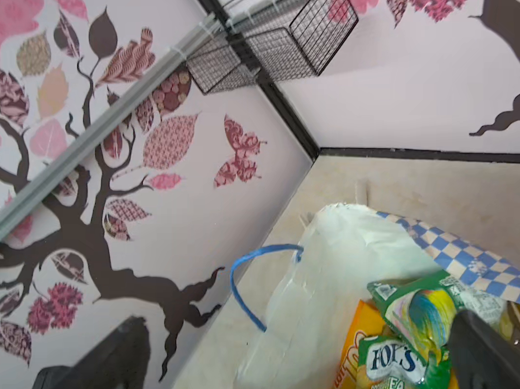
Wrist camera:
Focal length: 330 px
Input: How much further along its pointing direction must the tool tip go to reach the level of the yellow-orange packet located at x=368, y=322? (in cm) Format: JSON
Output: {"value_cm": 21.5}
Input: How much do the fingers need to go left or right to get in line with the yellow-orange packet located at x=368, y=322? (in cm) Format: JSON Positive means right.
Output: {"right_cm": 8.5}
